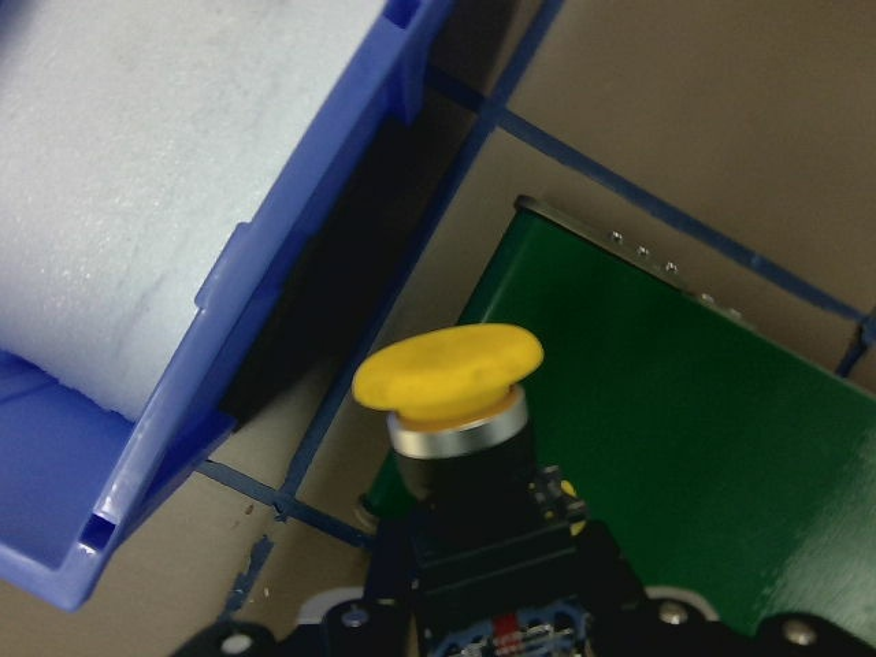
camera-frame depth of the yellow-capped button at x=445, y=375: 0.13 m.
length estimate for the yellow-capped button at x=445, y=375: 0.04 m.
